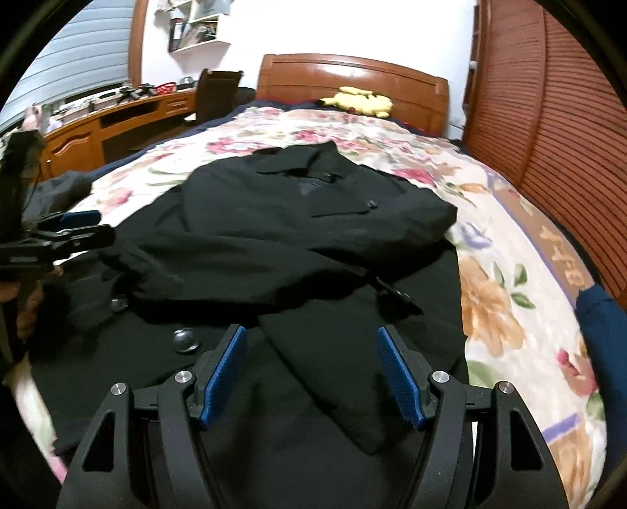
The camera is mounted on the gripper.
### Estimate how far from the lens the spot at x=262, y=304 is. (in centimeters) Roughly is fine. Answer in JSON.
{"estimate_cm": 16}

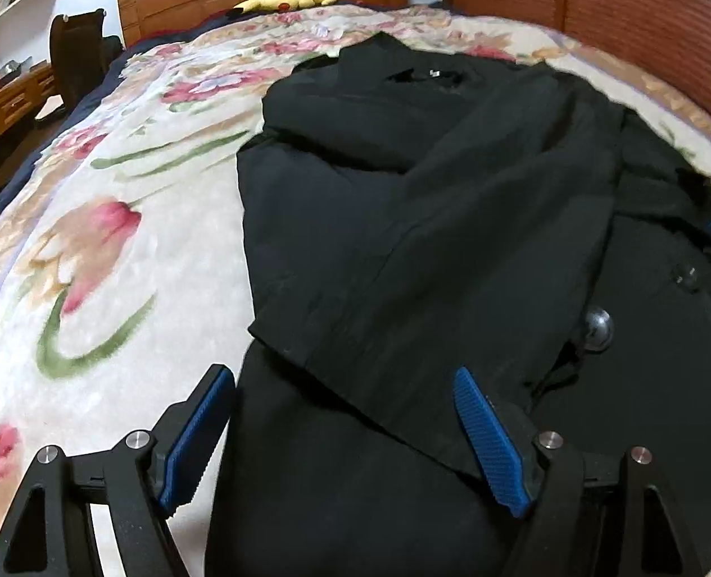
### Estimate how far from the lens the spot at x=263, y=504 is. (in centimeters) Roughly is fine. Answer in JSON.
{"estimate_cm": 10}

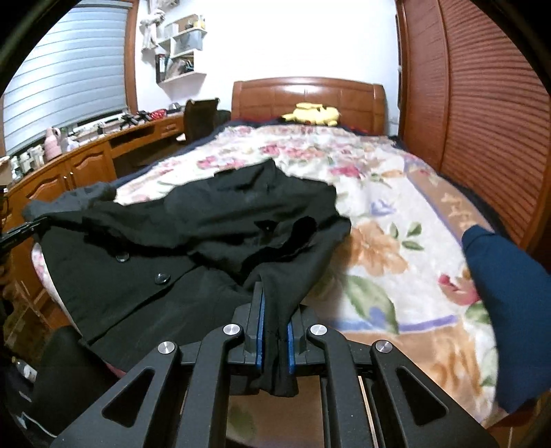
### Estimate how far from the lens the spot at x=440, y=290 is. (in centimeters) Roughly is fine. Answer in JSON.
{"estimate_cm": 27}

